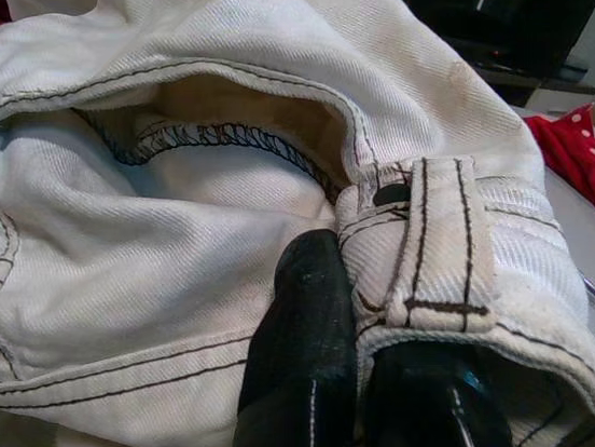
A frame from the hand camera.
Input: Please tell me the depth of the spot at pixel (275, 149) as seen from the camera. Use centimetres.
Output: I'd estimate 11.2 centimetres.
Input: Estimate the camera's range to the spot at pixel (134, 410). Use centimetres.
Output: That's 8.5 centimetres.
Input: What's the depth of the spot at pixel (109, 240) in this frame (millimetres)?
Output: I'd estimate 92 millimetres.
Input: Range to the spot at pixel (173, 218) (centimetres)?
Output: It's roughly 8.8 centimetres from the lens.
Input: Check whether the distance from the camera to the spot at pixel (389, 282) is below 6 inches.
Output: Yes
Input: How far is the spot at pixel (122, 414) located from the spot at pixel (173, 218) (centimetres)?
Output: It's about 3.9 centimetres.
